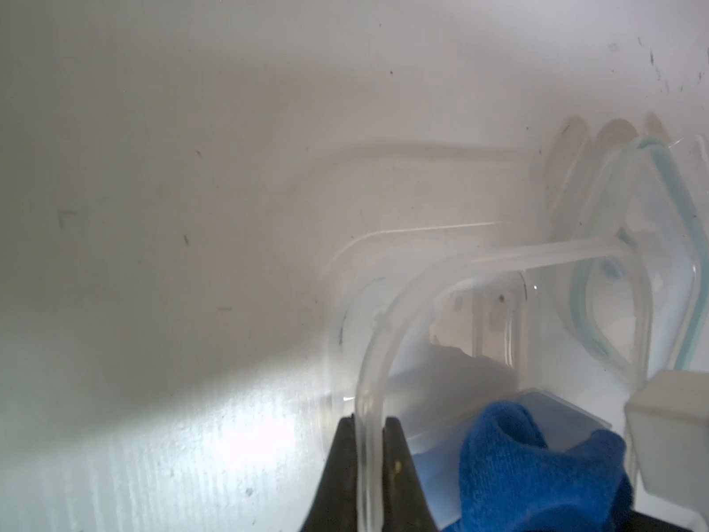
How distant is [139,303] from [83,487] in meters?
0.058

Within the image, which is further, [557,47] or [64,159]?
[557,47]

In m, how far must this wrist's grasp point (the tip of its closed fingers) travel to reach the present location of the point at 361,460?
0.009

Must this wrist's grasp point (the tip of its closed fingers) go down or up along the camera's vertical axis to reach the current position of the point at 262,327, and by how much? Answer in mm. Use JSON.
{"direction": "up", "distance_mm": 28}

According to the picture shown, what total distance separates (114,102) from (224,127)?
30 millimetres

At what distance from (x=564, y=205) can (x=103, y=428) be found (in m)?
0.244

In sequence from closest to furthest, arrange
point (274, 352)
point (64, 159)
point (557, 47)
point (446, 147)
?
point (64, 159) → point (274, 352) → point (446, 147) → point (557, 47)

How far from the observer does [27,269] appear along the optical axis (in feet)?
0.297

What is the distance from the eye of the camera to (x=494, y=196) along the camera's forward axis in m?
0.156

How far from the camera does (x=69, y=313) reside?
0.095 meters

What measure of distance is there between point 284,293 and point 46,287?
68 millimetres

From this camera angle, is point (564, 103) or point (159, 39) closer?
point (159, 39)

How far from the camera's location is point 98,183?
3.71 inches

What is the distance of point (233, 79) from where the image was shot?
10.5cm

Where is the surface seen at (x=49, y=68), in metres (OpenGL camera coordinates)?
(-0.085, 0.052, -0.088)

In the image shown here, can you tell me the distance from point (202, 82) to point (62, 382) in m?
0.099

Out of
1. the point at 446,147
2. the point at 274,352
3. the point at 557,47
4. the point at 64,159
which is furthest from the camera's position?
the point at 557,47

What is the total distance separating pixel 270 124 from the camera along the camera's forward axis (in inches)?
4.37

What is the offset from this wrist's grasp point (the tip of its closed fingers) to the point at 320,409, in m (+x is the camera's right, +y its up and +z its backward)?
(-0.020, -0.008, -0.035)

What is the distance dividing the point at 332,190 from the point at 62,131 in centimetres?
8.2

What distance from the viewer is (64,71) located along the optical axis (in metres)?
0.089

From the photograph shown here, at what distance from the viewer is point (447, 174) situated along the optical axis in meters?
0.143

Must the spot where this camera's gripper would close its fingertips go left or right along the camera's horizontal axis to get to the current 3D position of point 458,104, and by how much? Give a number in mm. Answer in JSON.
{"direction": "right", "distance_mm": 45}

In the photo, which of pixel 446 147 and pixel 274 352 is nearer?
pixel 274 352

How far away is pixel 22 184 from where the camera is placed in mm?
88

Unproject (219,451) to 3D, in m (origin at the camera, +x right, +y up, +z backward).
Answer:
(-0.051, -0.066, -0.116)

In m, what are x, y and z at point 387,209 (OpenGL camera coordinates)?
(0.015, 0.023, -0.132)
